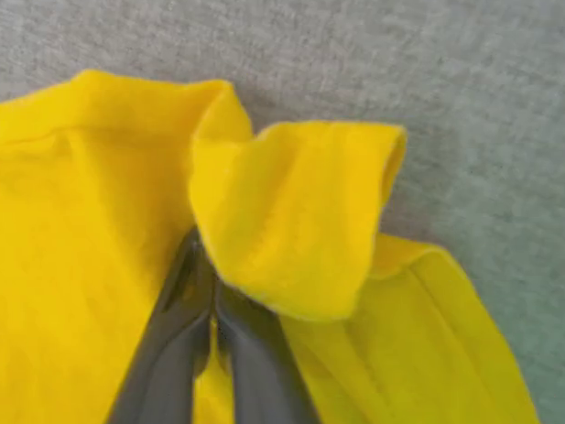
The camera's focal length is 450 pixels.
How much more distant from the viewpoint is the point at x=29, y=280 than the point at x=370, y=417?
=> Something like 2.2 centimeters.
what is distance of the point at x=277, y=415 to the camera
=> 6.3 centimeters from the camera.
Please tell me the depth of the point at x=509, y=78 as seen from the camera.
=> Depth: 8.0 centimeters.
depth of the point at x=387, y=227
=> About 9.1 centimeters.
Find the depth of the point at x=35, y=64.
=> It's 10.0 centimeters away.
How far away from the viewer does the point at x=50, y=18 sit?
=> About 9.7 centimeters.
